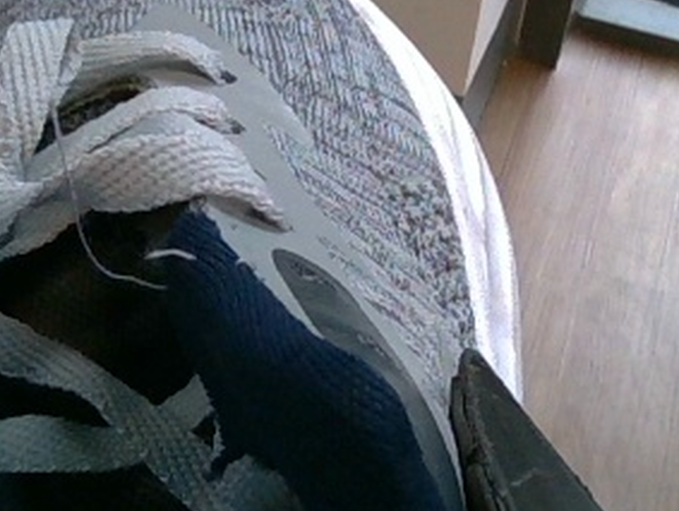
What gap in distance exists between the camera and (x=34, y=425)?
102mm

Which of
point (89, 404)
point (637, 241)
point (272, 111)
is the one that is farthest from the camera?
point (637, 241)

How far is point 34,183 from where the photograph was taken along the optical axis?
0.345 ft

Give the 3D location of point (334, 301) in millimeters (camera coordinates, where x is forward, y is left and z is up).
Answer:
(88, 0, -4)

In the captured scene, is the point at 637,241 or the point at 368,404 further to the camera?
the point at 637,241

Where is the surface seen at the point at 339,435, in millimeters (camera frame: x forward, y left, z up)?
(73, 0, -13)

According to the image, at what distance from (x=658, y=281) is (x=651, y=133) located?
222mm

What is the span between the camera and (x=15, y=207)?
104mm

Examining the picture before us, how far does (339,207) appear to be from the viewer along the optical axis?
12.2cm

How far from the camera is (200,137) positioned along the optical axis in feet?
0.335

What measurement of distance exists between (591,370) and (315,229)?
0.759 metres

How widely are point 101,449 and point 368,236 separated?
1.64 inches

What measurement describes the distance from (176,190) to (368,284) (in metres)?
0.023

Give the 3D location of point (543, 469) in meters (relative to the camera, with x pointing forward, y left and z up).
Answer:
(0.079, -0.017, -0.017)

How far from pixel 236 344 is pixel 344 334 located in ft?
0.041

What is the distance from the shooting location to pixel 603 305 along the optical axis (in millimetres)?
874

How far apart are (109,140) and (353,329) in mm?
37

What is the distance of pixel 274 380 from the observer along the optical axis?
76 millimetres

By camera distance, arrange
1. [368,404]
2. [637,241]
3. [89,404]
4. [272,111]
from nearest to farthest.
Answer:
[368,404] → [89,404] → [272,111] → [637,241]

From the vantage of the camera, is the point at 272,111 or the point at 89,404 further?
the point at 272,111

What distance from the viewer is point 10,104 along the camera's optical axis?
0.112m

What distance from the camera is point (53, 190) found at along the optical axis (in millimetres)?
104
